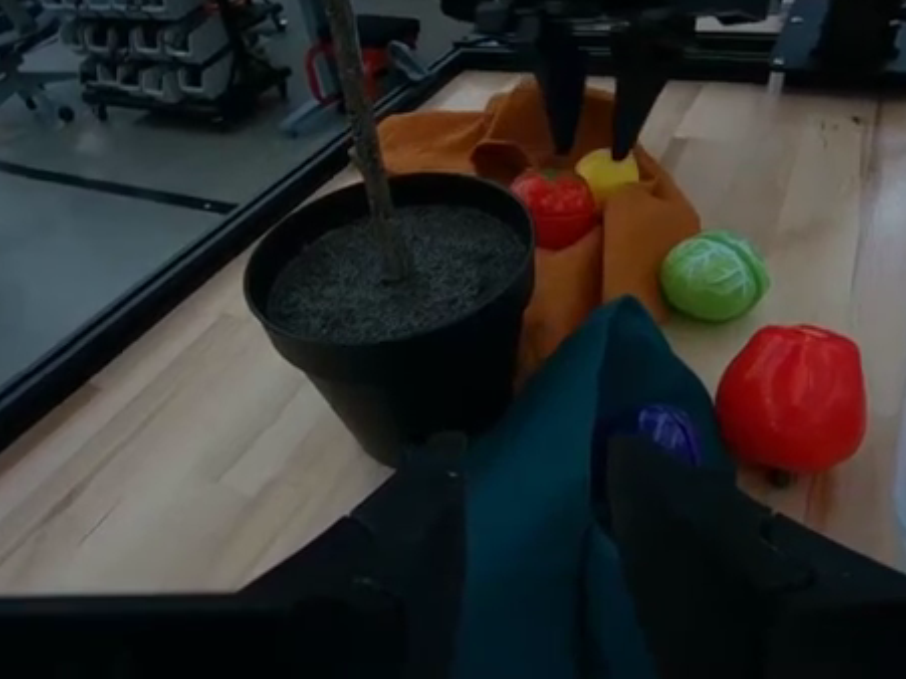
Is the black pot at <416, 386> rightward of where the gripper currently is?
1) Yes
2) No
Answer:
2) No
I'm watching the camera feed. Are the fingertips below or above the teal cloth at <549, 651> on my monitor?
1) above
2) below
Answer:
1) above
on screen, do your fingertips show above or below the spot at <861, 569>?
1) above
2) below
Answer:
1) above
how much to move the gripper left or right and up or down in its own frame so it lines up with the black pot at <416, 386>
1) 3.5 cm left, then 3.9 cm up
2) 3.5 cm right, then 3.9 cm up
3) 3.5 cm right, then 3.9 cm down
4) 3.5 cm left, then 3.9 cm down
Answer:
4) 3.5 cm left, then 3.9 cm down
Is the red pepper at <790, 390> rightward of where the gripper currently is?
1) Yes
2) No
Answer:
1) Yes
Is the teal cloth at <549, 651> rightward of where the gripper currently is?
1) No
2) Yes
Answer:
2) Yes
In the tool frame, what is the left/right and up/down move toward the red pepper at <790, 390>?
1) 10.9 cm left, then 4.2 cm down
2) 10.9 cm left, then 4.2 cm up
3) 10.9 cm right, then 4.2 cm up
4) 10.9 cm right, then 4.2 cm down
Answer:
4) 10.9 cm right, then 4.2 cm down
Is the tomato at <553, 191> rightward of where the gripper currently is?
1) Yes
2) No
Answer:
1) Yes
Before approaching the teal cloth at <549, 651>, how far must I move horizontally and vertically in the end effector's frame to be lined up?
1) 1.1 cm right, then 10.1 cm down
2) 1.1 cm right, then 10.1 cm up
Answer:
1) 1.1 cm right, then 10.1 cm down
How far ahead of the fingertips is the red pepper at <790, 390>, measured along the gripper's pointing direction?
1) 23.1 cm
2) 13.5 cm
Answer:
2) 13.5 cm
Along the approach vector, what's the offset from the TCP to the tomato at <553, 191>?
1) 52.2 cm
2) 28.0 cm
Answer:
2) 28.0 cm
